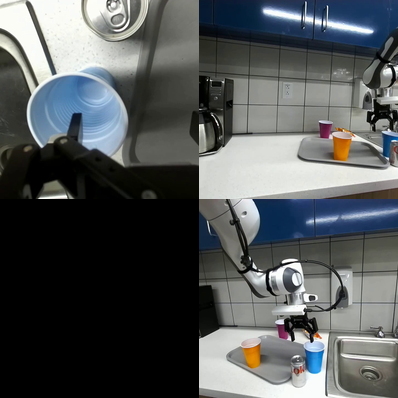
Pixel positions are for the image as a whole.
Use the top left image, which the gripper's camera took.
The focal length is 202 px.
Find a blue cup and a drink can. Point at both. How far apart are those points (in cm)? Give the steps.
Blue cup: pixel (97, 116), depth ~ 27.1 cm
Drink can: pixel (100, 25), depth ~ 16.6 cm
Offset across the image ~ 8.5 cm
Depth offset = 27.1 - 16.6 = 10.5 cm
Distance = sqrt(offset across the image**2 + depth offset**2) = sqrt(8.5**2 + 10.5**2) = 13.5 cm
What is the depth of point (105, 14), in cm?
16.3
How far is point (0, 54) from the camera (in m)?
0.39
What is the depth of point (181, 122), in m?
0.29
